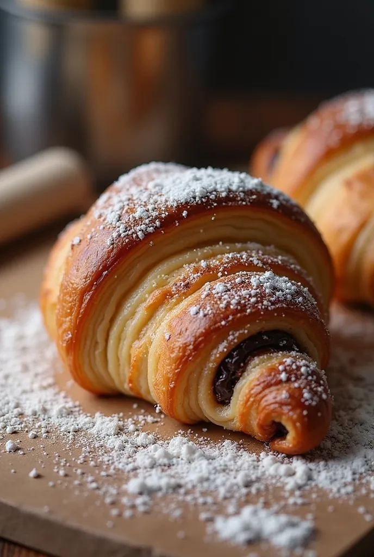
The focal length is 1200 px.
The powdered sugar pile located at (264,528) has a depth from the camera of 31.2 centimeters.
